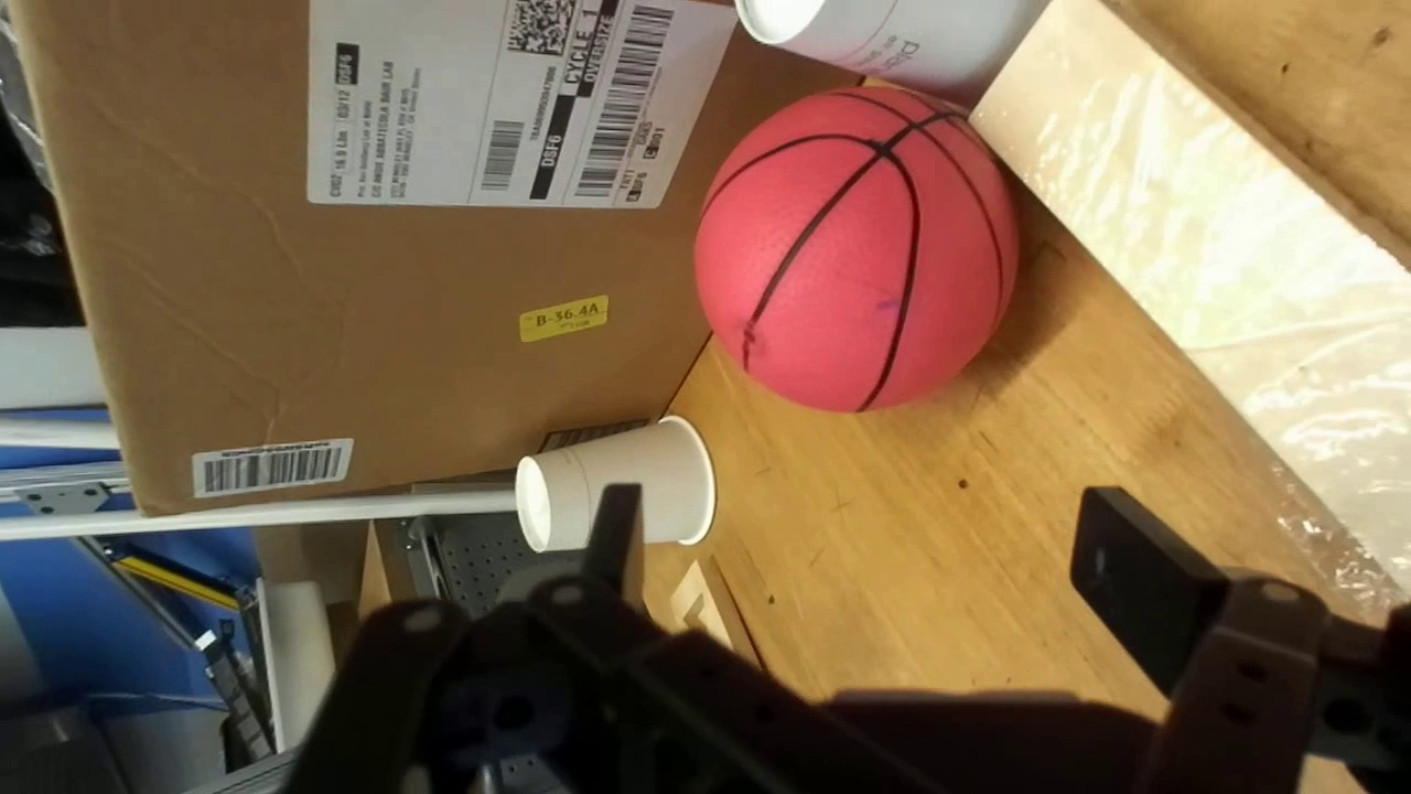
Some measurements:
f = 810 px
narrower than 200 millimeters, the ball at (859, 253)? True or false?
True.

what is distance of the ball at (859, 253) to the camera
(Unit: mm) No need to be exact. Number only.
255

